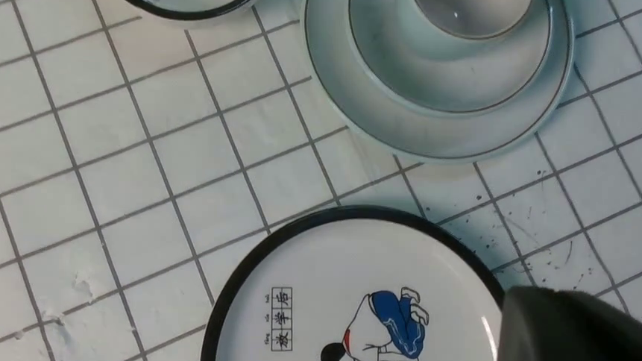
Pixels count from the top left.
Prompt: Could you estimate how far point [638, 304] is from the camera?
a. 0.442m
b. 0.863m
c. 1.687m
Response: a

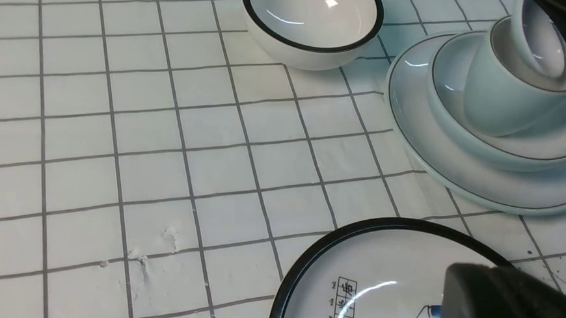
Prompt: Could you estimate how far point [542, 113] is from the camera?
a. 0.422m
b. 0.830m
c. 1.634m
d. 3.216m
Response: a

